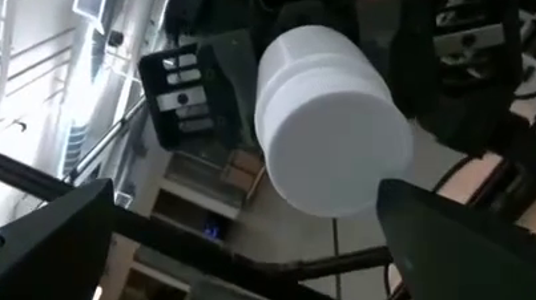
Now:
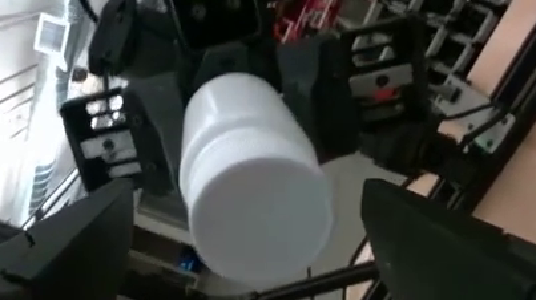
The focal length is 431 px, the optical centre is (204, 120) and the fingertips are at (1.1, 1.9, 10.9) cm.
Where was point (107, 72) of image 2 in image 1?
[181, 30]
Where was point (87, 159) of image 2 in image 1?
[161, 112]
